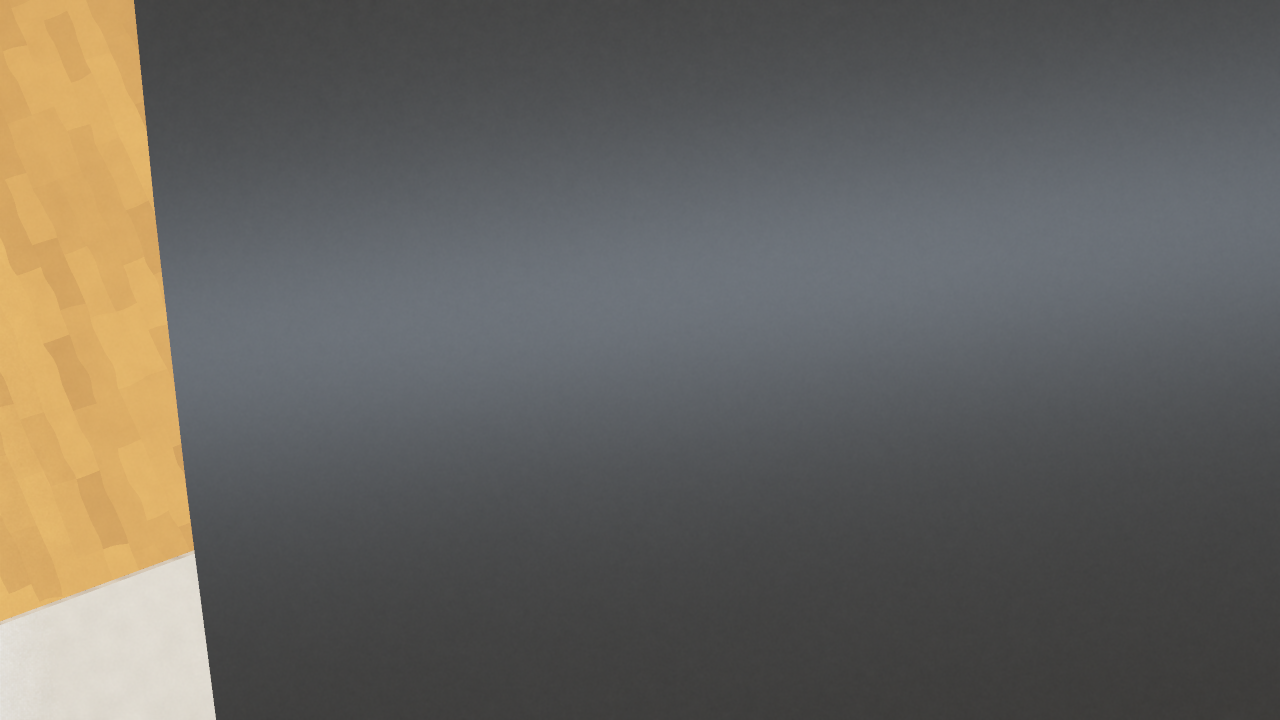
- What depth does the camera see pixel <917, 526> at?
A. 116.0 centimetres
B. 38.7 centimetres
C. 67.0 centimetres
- B
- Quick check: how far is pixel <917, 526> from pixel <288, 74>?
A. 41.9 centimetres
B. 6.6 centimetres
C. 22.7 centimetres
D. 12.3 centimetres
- B
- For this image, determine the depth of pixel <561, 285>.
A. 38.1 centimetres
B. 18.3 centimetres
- A
